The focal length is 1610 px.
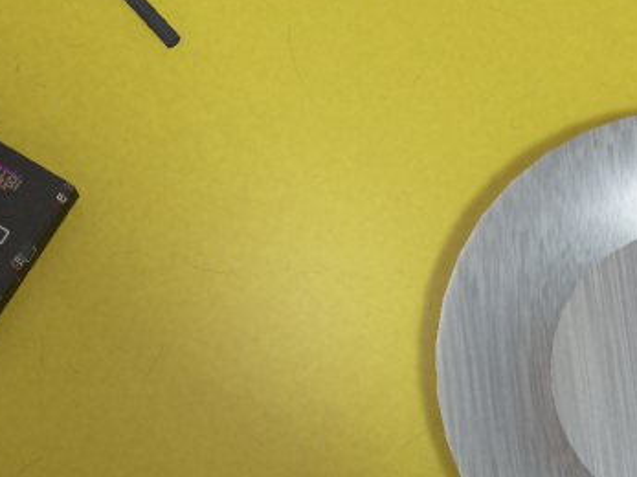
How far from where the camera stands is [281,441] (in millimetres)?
567

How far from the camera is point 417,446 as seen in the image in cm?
56.7

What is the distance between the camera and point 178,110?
600mm

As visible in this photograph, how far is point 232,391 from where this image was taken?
0.572 m
